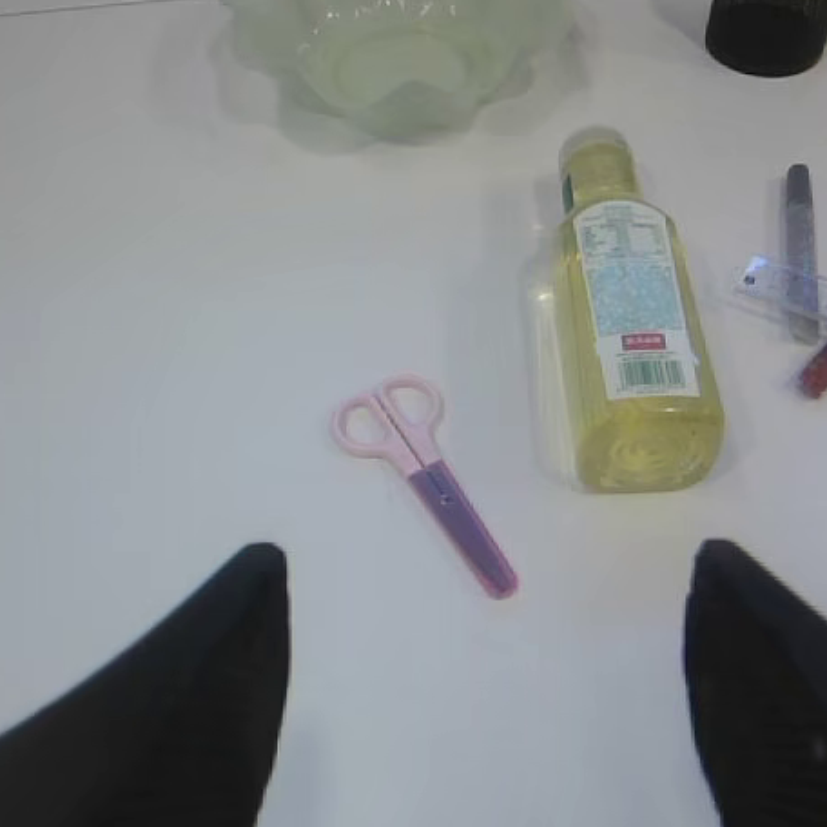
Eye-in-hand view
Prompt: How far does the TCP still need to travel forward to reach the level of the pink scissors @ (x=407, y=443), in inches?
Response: approx. 10.9 in

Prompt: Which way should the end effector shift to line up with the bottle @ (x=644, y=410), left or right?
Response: right

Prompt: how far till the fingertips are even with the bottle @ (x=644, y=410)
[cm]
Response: approx. 22.8 cm

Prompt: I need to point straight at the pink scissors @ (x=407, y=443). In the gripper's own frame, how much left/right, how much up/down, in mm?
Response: 34 mm to the left / 111 mm down

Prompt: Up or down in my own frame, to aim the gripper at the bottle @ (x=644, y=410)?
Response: down

